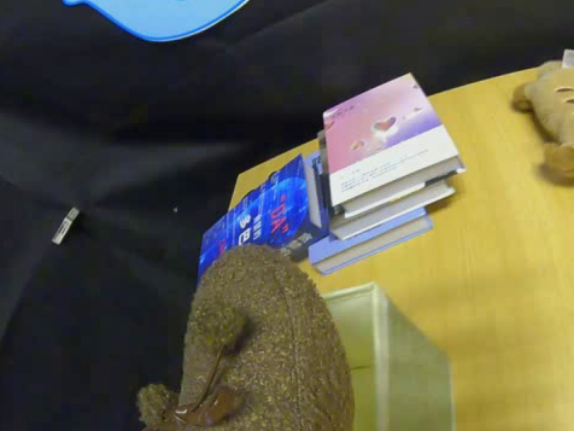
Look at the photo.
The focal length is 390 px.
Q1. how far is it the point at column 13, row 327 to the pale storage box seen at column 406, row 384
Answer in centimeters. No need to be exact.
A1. 87 centimeters

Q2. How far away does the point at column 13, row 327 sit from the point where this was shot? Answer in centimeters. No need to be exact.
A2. 71 centimeters

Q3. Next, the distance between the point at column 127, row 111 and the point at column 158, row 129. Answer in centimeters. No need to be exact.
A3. 9 centimeters

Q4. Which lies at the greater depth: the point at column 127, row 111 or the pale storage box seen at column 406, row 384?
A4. the point at column 127, row 111

